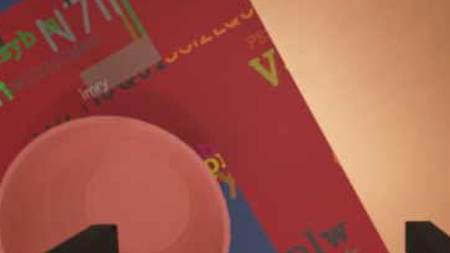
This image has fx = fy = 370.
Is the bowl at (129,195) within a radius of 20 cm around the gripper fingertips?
Yes

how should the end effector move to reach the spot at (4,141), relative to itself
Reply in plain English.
Reaching the spot at (4,141) means the fingers travel 16.9 cm to the left, 0.9 cm up and 11.1 cm forward.

